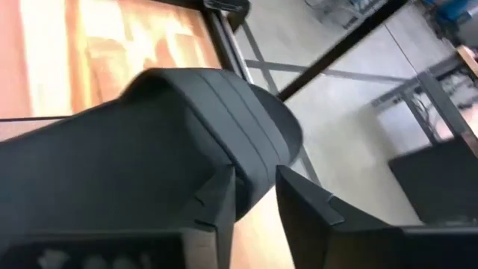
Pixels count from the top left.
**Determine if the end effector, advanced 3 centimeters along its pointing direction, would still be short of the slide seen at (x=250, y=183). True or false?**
false

